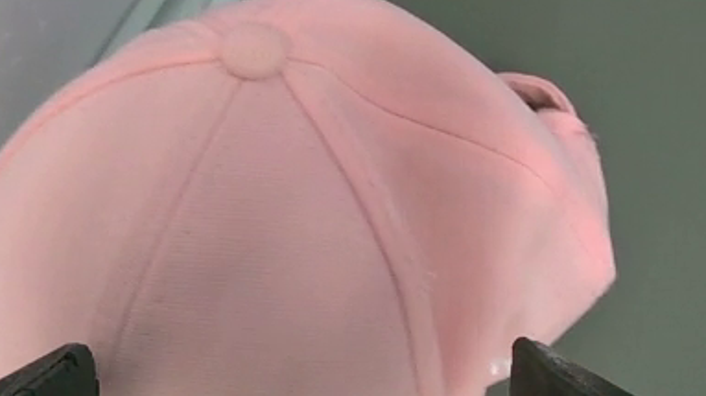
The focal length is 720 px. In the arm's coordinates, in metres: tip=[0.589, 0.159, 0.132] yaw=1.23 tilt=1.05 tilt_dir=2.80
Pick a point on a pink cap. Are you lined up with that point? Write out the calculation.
Pink cap: pixel (299, 221)
Spot straight below the gripper: (299, 360)
Error right in the image ≈ 0.001 m
Error up in the image ≈ 0.028 m
Image right, in the arm's axes = (cos(yaw), sin(yaw)) = (cos(1.23), sin(1.23)) = (0.334, 0.942)
Image up, in the arm's axes = (-sin(yaw), cos(yaw)) = (-0.942, 0.334)
Move = error right · image right + error up · image up = 0.001 · (0.334, 0.942) + 0.028 · (-0.942, 0.334) = (-0.026, 0.010) m
Target = tip + move = (0.589, 0.159) + (-0.026, 0.010) = (0.563, 0.169) m
Distance to move = √((-0.026)² + 0.010²) = 0.028 m
Lined up (within 0.02 m)? 0.028 ≥ 0.02, so no
